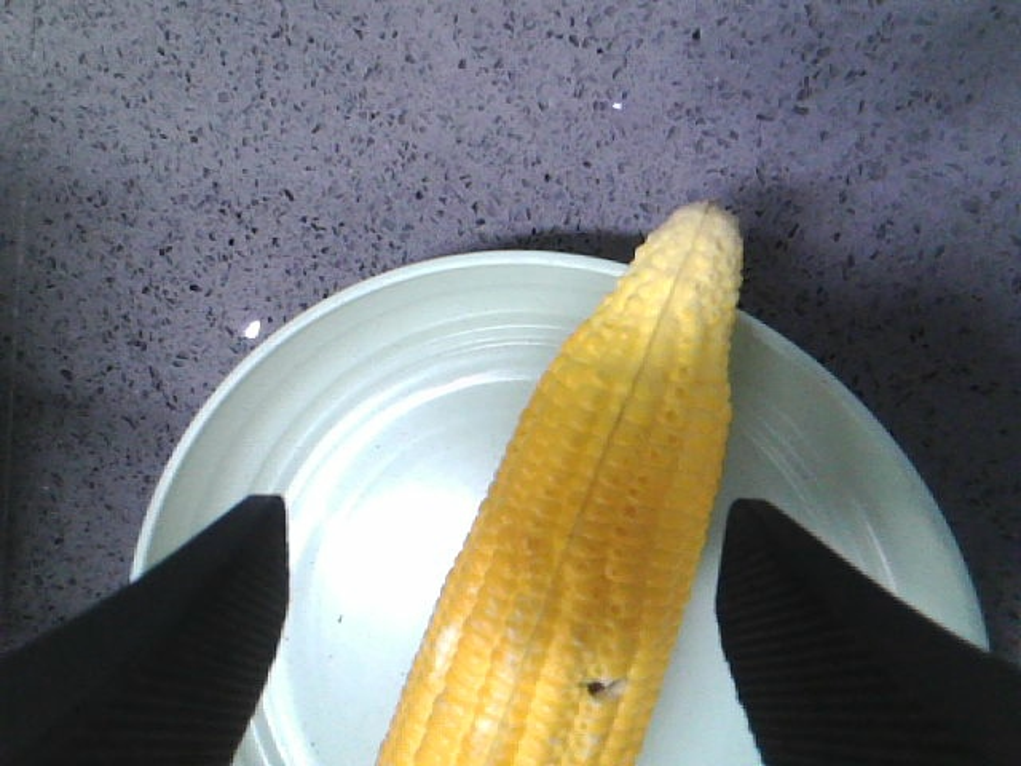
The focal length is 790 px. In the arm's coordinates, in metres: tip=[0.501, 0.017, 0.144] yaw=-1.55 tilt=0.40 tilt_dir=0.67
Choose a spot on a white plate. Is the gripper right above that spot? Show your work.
White plate: at (374, 410)
Going straight down, the gripper lands at: (536, 528)
Offset right in the picture ≈ -0.054 m
Offset up in the picture ≈ 0.012 m
Picture right, in the arm's axes = (cos(yaw), sin(yaw)) = (cos(-1.55), sin(-1.55)) = (0.021, -1.000)
Picture up, in the arm's axes = (-sin(yaw), cos(yaw)) = (1.000, 0.021)
Move = offset right × picture right + offset up × picture up = -0.054 × (0.021, -1.000) + 0.012 × (1.000, 0.021) = (0.011, 0.054) m
Target = tip + move = (0.501, 0.017) + (0.011, 0.054) = (0.512, 0.071) m
Length of the move = √(0.011² + 0.054²) = 0.055 m
Lined up (within 0.02 m)? 0.055 ≥ 0.02, so no
